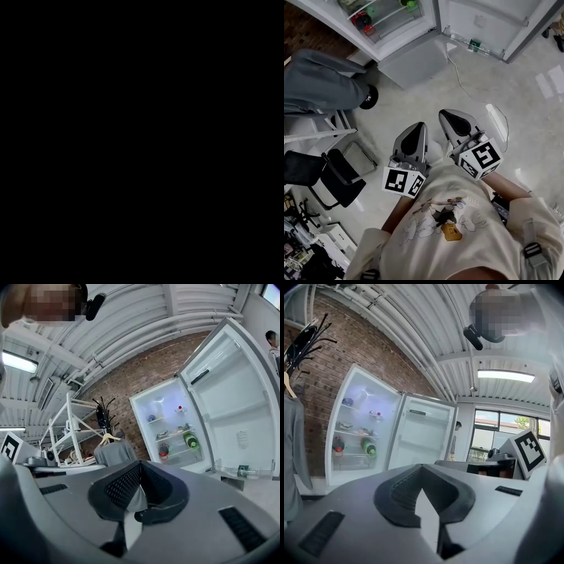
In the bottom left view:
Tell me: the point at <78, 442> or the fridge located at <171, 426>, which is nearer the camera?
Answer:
fridge located at <171, 426>
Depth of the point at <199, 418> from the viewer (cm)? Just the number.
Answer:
53
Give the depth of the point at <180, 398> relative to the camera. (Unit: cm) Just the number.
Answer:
77
